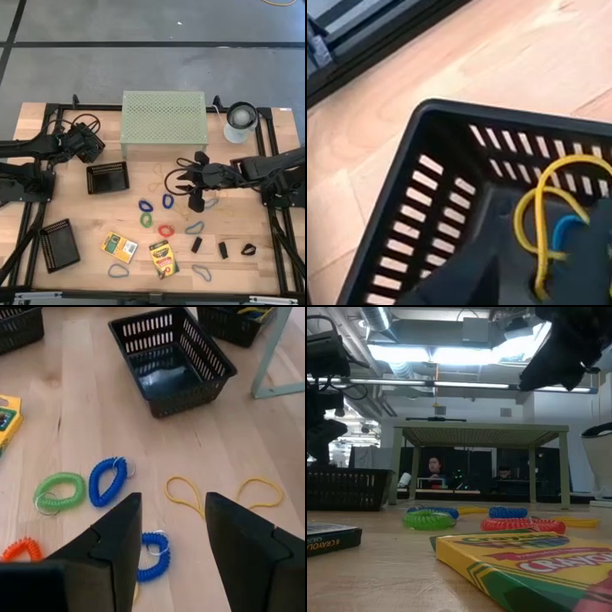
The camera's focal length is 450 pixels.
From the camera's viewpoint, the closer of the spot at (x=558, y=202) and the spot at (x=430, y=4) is the spot at (x=558, y=202).
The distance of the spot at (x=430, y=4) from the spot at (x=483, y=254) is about 0.200 m.
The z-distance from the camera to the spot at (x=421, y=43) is 0.267 m.
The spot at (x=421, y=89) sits 0.254 m from the camera.
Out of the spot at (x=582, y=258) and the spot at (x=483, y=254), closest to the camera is the spot at (x=483, y=254).
